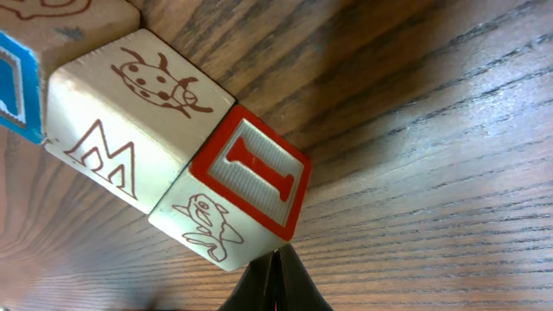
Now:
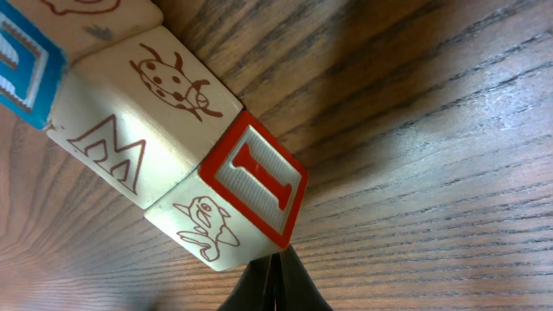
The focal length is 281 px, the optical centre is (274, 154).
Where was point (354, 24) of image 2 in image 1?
[341, 36]
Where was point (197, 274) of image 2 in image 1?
[194, 271]
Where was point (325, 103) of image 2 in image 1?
[314, 110]
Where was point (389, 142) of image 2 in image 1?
[377, 148]
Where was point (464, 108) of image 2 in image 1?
[449, 117]
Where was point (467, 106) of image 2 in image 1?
[451, 115]
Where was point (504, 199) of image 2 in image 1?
[488, 202]
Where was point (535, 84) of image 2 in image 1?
[516, 94]
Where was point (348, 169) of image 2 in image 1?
[338, 173]
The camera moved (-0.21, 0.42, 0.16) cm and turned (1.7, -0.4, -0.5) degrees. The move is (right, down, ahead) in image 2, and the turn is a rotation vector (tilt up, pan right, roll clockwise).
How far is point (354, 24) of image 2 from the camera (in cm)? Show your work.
Match in image 1: (341, 36)
Lens distortion: small
Without the rotation = (341, 36) rotated by (-1.7, 0.4, 0.5) degrees = (343, 46)
Disparity in y = 46 − 24 = 22 px
Pixels from centre = 46 − 154 = -108 px
Depth = (focal length × move down − pixels from centre × move ahead) ÷ disparity = (281 × 0.42 − (-108) × 0.16) ÷ 22 = (118.02 − (-17.28)) ÷ 22 = 135.3 ÷ 22 = 6.2 cm
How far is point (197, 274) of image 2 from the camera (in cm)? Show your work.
Match in image 1: (194, 271)
Lens distortion: small
Without the rotation = (194, 271) rotated by (-1.7, 0.4, 0.5) degrees = (194, 280)
Disparity in y = 280 − 274 = 6 px, too small to triangulate
Depth by eye ≈ 16.1 cm
